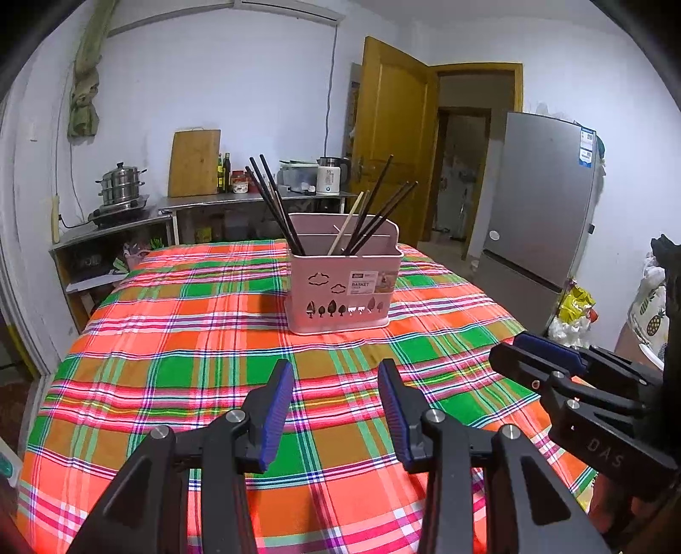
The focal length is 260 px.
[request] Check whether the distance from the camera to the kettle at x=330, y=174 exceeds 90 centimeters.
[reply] yes
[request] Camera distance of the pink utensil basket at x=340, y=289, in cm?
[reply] 33.2
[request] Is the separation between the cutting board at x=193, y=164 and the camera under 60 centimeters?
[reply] no
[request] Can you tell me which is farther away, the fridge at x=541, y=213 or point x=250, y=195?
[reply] point x=250, y=195
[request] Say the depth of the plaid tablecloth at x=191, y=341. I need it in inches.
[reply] 11.6
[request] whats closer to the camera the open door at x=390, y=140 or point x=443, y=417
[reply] point x=443, y=417
